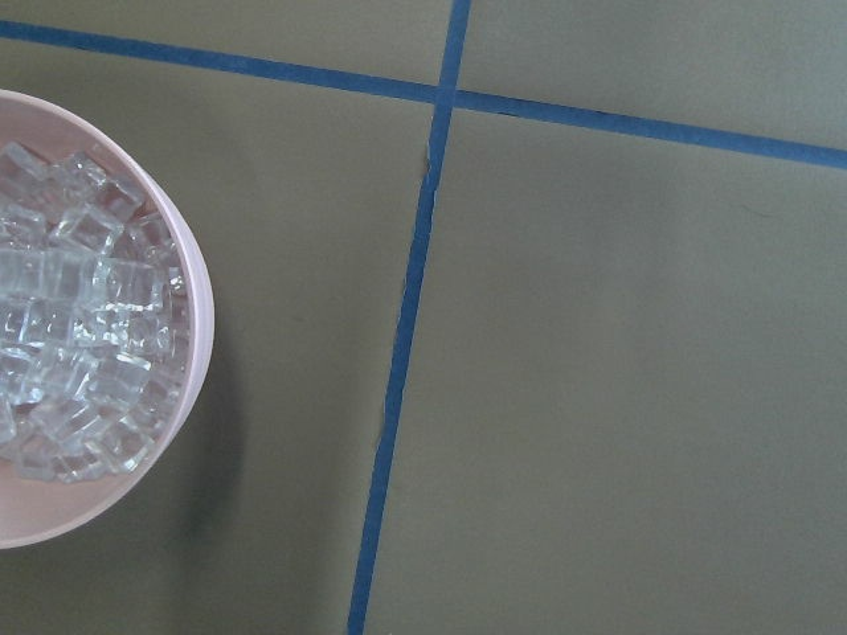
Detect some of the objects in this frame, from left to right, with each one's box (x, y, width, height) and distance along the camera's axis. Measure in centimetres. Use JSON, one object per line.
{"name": "pink bowl", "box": [0, 90, 214, 458], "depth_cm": 29.6}
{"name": "clear plastic cube", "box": [0, 198, 48, 51], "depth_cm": 31.0}
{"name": "clear plastic cube", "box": [0, 143, 48, 62], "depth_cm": 31.0}
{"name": "clear plastic cube", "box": [0, 397, 17, 47], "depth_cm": 31.1}
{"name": "clear plastic cube", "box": [0, 345, 42, 61], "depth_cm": 30.0}
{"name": "clear plastic cube", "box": [0, 296, 44, 48], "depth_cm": 29.9}
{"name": "clear plastic cube", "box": [13, 434, 47, 48], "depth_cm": 31.3}
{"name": "clear plastic cube", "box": [13, 250, 32, 48], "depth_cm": 29.9}
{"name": "clear plastic cube", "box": [25, 345, 74, 55], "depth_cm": 30.1}
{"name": "clear plastic cube", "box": [29, 397, 81, 46], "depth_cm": 30.5}
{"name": "clear plastic cube", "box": [42, 249, 64, 57], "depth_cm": 29.9}
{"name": "clear plastic cube", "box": [50, 204, 73, 51], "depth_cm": 30.8}
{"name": "clear plastic cube", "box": [56, 442, 55, 41], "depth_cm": 30.9}
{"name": "clear plastic cube", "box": [86, 352, 65, 58], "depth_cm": 30.2}
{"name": "clear plastic cube", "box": [93, 177, 51, 45], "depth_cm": 31.1}
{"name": "clear plastic cube", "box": [97, 415, 58, 59], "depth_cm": 30.6}
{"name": "clear plastic cube", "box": [105, 259, 59, 52], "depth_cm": 30.5}
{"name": "clear plastic cube", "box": [119, 312, 53, 44], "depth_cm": 30.6}
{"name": "clear plastic cube", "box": [126, 213, 49, 48], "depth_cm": 31.0}

